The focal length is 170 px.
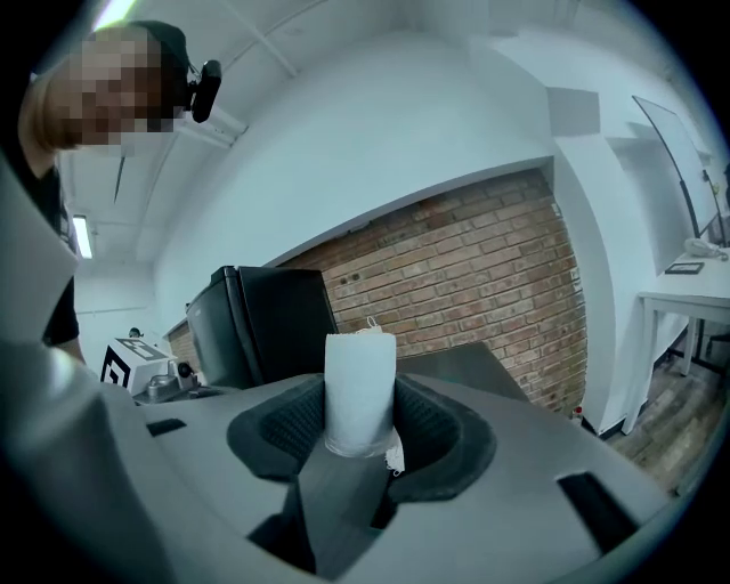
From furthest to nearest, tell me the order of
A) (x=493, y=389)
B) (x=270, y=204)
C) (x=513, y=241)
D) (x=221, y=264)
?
1. (x=221, y=264)
2. (x=270, y=204)
3. (x=513, y=241)
4. (x=493, y=389)

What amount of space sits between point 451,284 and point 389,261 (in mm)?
297

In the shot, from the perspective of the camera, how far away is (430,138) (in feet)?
1.90

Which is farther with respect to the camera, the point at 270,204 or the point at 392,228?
the point at 270,204

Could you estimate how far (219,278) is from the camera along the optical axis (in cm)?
33.4

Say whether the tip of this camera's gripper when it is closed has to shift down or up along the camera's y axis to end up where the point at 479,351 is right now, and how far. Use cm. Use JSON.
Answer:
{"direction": "down", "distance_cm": 19.2}

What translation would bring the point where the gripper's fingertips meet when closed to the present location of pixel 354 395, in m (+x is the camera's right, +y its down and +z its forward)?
(0.002, 0.007, -0.018)

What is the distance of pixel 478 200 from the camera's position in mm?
643

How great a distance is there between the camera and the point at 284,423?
5.8 cm

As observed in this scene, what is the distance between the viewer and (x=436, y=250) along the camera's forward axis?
72.2 cm

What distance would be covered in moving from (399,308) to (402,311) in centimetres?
1.9

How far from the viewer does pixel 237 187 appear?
1.03 meters

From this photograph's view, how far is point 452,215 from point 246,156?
60.10 inches

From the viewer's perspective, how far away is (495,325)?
633 millimetres

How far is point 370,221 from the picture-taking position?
82.5 cm

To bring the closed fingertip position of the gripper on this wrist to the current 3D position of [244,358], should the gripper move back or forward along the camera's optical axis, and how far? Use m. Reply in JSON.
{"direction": "forward", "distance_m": 0.218}

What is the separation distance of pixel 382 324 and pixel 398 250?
1.182 feet

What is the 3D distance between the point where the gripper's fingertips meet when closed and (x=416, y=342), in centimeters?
72.9

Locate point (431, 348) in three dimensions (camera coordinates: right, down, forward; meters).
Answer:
(0.313, 0.275, 0.736)

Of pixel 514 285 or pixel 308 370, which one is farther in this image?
pixel 514 285

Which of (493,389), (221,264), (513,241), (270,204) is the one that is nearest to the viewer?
(493,389)

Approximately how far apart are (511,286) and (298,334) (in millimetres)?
848

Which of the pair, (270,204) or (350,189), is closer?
(350,189)

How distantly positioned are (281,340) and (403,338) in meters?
0.55

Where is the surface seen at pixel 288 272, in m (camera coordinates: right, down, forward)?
(-0.235, -0.051, 0.511)

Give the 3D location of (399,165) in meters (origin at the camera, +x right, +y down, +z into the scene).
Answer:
(0.154, -0.519, 0.632)

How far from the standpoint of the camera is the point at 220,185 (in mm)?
1135
